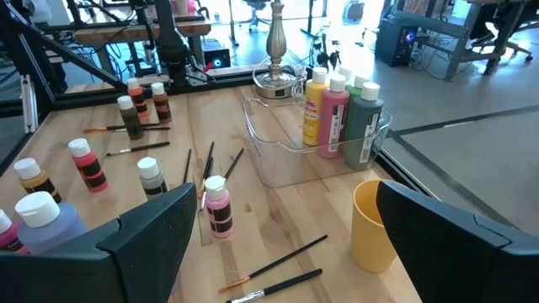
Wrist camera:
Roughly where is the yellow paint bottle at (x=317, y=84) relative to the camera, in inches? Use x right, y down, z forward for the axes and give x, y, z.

(3.7, -4.9, 20.7)

